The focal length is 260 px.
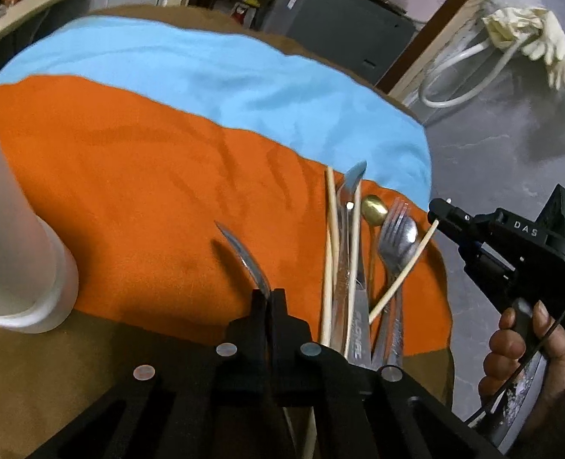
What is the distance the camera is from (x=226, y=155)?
6.83 inches

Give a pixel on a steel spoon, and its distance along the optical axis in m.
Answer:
[242,256], 0.139 m

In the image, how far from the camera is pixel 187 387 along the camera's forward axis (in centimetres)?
5.9

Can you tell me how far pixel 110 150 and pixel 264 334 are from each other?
140 millimetres

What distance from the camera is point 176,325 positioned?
0.12m

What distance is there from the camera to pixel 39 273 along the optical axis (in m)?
0.07

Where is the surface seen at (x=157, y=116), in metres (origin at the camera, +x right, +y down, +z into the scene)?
(-0.087, -0.080, 0.159)

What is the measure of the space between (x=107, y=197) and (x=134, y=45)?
0.16m

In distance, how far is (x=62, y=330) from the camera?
88 millimetres

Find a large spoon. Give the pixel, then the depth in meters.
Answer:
(351, 180), 0.209 meters

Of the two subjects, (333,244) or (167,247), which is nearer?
(167,247)

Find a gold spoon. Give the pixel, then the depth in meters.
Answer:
(374, 208), 0.220 meters

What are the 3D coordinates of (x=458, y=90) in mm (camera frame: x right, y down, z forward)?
(561, -432, 606)

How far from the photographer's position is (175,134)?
161 millimetres

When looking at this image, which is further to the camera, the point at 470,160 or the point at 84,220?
the point at 470,160

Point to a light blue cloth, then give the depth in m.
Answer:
(219, 73), 0.198 m

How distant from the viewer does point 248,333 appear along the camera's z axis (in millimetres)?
89

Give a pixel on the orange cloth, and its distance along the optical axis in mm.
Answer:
[143, 197], 135 mm

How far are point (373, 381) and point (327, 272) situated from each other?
103mm

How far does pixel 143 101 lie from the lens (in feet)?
0.51

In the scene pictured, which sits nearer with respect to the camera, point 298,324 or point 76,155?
point 298,324

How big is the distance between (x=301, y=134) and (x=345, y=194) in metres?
0.07
